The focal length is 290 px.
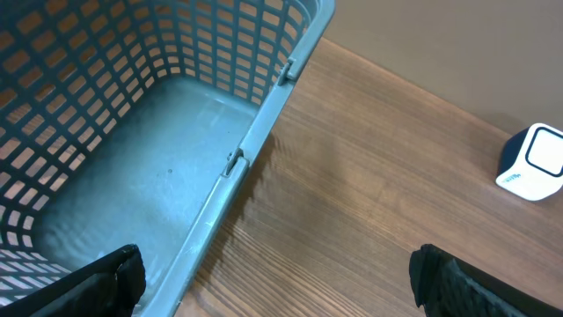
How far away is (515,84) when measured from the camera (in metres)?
0.56

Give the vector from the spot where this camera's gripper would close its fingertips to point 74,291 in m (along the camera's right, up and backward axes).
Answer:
(-0.047, 0.003, 0.030)

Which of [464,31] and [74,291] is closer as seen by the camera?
[74,291]

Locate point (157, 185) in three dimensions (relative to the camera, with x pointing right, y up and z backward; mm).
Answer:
(-204, -43, -463)

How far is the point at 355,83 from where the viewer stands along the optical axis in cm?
65.1

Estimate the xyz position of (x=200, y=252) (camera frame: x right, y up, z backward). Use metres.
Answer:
(-0.049, -0.056, -0.171)

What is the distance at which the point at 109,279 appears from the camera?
77mm

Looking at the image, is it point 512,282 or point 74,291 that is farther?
point 512,282

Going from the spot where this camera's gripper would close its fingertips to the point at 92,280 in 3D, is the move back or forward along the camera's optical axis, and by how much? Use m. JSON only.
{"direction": "back", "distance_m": 0.024}

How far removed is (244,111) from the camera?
1.796ft

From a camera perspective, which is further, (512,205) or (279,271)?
(512,205)

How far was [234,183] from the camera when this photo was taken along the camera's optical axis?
0.634 feet

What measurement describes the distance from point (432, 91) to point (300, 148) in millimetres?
368

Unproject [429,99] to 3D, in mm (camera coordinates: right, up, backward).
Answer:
(343, 140, -661)

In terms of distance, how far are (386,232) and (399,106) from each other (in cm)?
29.6

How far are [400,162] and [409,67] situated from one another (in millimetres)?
242

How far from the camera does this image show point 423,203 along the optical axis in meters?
0.53

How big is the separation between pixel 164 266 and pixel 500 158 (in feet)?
2.24

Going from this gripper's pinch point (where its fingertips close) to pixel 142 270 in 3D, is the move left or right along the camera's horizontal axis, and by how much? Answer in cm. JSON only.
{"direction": "left", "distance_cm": 4.7}

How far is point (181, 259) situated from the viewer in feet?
0.56

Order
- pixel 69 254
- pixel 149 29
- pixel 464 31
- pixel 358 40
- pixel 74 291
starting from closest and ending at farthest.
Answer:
pixel 74 291
pixel 69 254
pixel 149 29
pixel 464 31
pixel 358 40

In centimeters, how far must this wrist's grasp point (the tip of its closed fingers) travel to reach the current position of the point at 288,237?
38.2

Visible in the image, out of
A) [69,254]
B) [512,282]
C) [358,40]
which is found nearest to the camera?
[69,254]

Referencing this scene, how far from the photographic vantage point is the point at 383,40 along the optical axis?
0.64m

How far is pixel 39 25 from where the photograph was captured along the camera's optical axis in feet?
0.98

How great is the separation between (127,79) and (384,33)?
525 mm

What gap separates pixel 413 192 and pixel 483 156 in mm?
205
